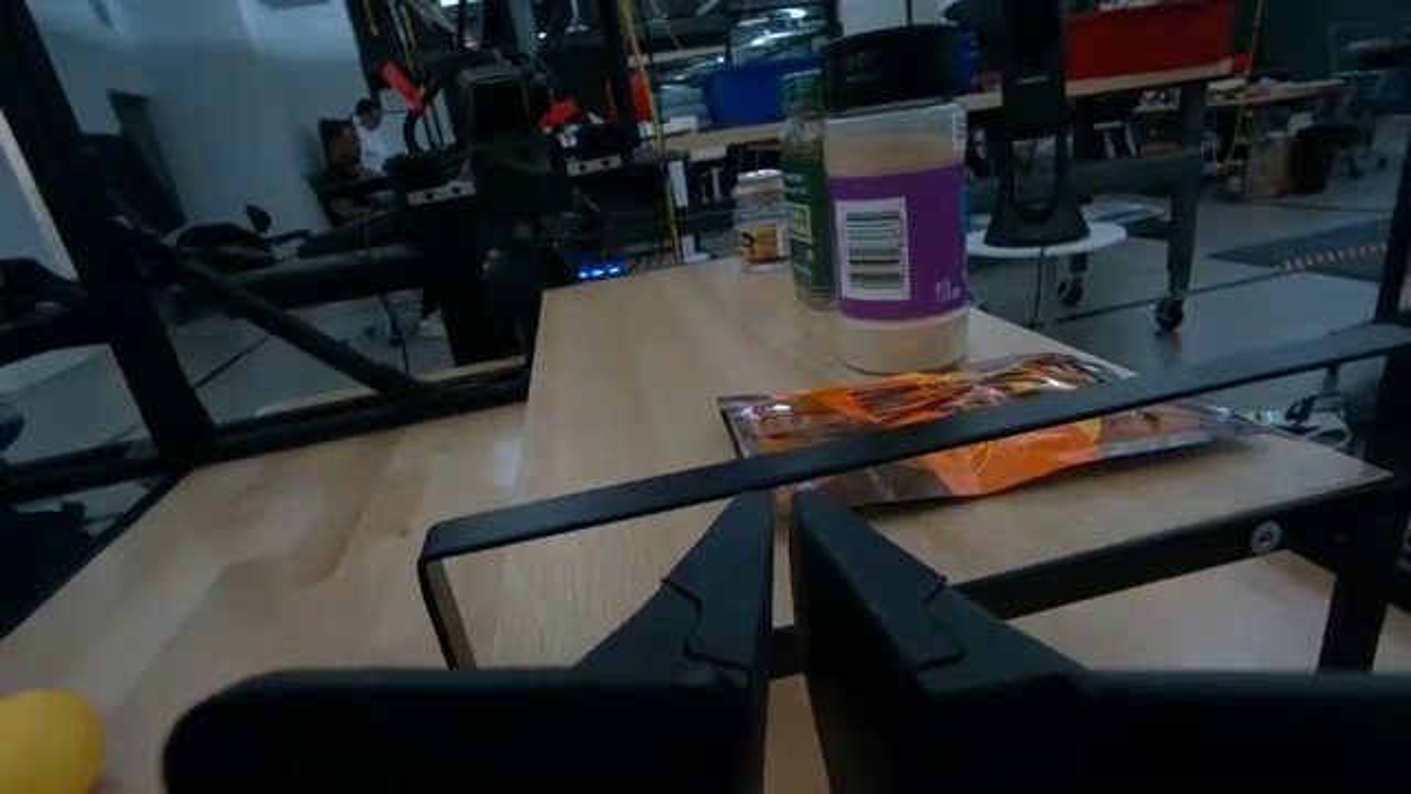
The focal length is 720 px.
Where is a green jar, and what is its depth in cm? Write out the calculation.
Pixel: (801, 142)
Endpoints: (797, 74), (815, 305)
Apparent size = √((815 - 797)² + (305 - 74)²) = 232 px
Real size ≈ 10.6 cm
Depth = focal length · real size / apparent size = 720 · 10.6 / 232 = 32.9 cm
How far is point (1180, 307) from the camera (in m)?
2.950
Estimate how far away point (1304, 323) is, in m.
2.675
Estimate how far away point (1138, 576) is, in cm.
12.5
